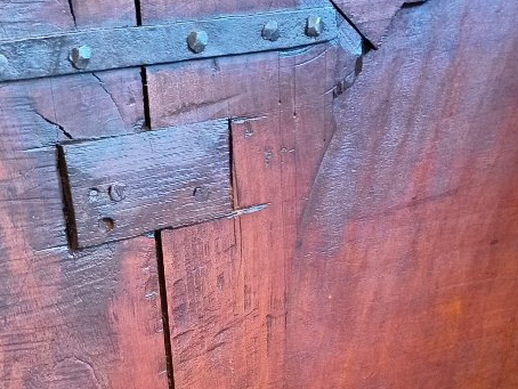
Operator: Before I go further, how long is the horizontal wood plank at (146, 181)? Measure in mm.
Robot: around 108 mm
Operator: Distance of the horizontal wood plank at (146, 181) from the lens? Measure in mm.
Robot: around 893 mm
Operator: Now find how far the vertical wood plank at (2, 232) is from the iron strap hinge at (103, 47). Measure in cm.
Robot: around 13.1 cm
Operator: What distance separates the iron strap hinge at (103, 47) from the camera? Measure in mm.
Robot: around 841 mm
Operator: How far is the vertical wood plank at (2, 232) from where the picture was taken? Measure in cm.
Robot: around 86.2 cm
